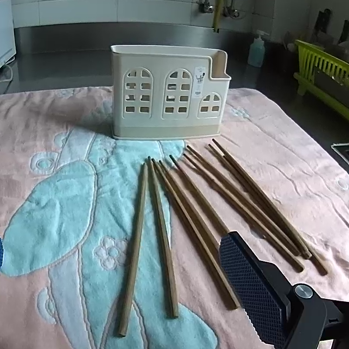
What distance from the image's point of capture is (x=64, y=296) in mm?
212

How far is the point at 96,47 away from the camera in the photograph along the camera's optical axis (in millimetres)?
1011

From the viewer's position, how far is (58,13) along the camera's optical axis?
2.885ft

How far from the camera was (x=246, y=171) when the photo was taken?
0.384m

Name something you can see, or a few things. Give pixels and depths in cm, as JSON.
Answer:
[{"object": "cream plastic utensil holder", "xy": [170, 95], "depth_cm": 40.1}, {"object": "pink towel", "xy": [262, 147], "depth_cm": 47.2}, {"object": "brown wooden chopsticks", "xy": [163, 238], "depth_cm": 28.1}]

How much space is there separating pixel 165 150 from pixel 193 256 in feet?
0.645

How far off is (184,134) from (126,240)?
0.766 ft

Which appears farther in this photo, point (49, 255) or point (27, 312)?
point (49, 255)

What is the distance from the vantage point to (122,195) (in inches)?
12.90

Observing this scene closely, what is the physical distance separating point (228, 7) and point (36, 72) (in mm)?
887

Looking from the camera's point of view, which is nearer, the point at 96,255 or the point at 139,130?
the point at 96,255

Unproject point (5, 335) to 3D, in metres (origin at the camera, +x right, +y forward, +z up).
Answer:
(-0.130, 0.163, -0.140)

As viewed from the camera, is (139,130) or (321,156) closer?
(139,130)

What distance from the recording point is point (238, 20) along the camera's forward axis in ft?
3.628

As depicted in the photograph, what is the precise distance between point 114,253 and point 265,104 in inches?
21.69

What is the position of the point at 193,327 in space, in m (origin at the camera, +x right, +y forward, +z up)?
(0.024, 0.212, -0.135)

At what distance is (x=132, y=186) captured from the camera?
13.51 inches

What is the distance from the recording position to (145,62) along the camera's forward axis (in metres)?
0.360
